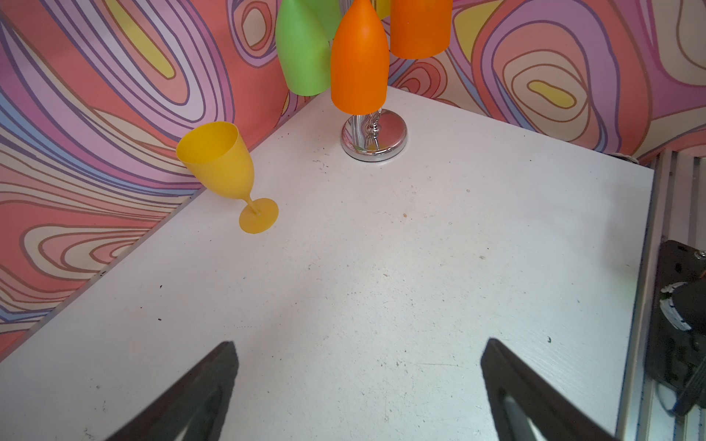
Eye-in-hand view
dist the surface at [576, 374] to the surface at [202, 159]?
It's about 557 millimetres.
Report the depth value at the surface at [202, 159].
363 millimetres, roughly.
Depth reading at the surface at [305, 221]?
Around 453 millimetres.
